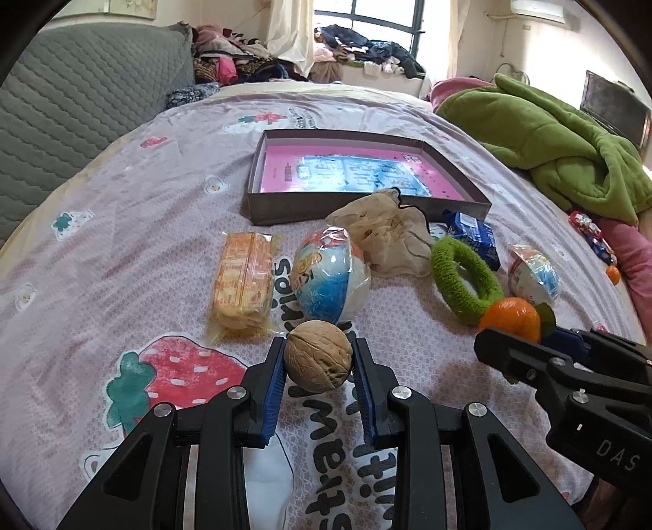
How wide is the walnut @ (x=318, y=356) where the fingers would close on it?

about 3 centimeters

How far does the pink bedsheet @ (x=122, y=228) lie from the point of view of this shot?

about 21 centimeters

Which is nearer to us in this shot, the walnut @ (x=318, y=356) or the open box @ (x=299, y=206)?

the walnut

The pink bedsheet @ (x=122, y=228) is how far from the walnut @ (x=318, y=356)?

about 27 centimeters

